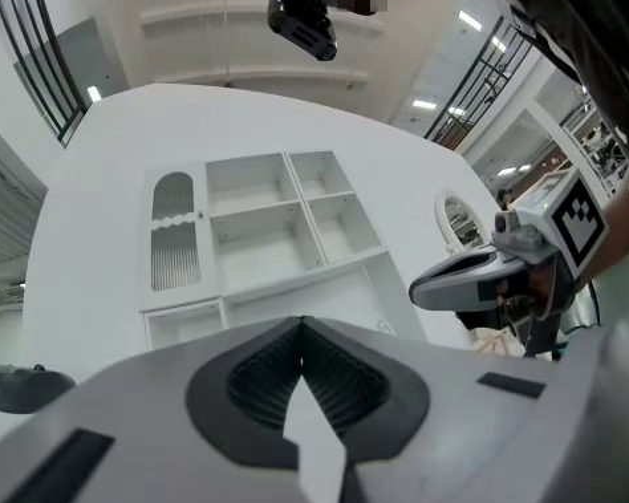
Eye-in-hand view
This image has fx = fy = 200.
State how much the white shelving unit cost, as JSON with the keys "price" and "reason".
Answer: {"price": null, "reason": "The photo doesn't show what the shelving unit cost, so I can't tell."}
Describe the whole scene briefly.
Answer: A wide-angle view looks past a grey gripper with dark, textured jaws towards a white unit with open compartments and a small door with an arched window. Another gripper with a black-and-white square marker is on the right, near a small oval mirror. Dark metal bars and bright ceiling lights are visible in the background.
What distance is the cabinet door at column 173, row 232 from the camera at in feet? No need to be exact. Digits only.
Answer: 2
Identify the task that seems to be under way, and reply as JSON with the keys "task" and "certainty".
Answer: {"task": "using hand-held or robotic grippers to work at a white cabinet, though the exact goal isn't clear", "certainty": "low"}
